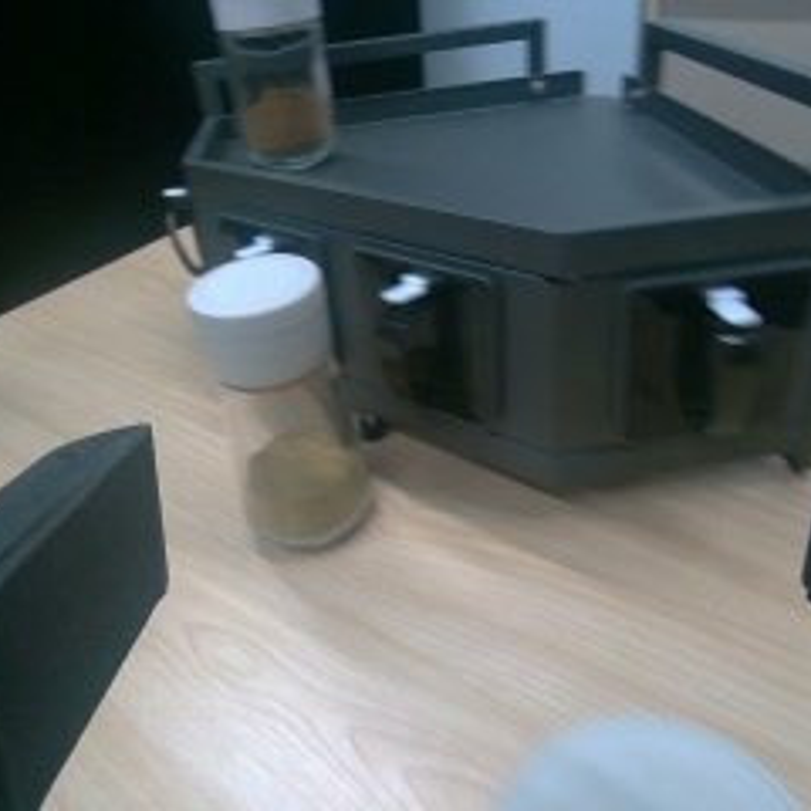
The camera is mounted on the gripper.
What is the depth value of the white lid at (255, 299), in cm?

30.5

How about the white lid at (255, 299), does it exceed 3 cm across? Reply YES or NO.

YES.

